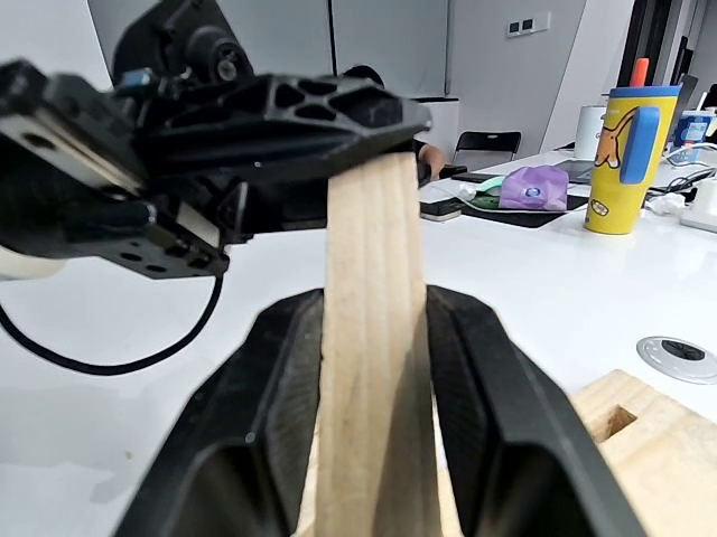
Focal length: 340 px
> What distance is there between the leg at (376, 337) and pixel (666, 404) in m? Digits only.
0.216
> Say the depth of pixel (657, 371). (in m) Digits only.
0.258
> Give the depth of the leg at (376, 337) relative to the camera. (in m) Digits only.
0.088
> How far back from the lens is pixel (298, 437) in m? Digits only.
0.067
